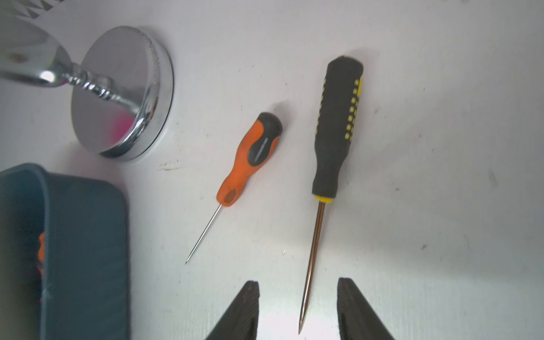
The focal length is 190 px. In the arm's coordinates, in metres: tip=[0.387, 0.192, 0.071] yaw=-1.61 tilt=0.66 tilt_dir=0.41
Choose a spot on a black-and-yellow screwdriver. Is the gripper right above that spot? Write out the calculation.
Black-and-yellow screwdriver: pixel (335, 132)
Where the gripper would land: (309, 256)
Error right in the picture ~ 0.024 m
Error up in the picture ~ 0.082 m
Picture right, in the arm's axes = (cos(yaw), sin(yaw)) = (cos(-1.61), sin(-1.61)) = (-0.039, -0.999)
Picture up, in the arm's axes = (-sin(yaw), cos(yaw)) = (0.999, -0.039)
Move = error right * picture right + error up * picture up = 0.024 * (-0.039, -0.999) + 0.082 * (0.999, -0.039) = (0.081, -0.027) m
Target = tip + move = (0.387, 0.192) + (0.081, -0.027) = (0.468, 0.165) m
Length of the move = sqrt(0.081**2 + (-0.027)**2) = 0.085 m
Lined up (within 0.02 m)? 0.085 >= 0.02, so no
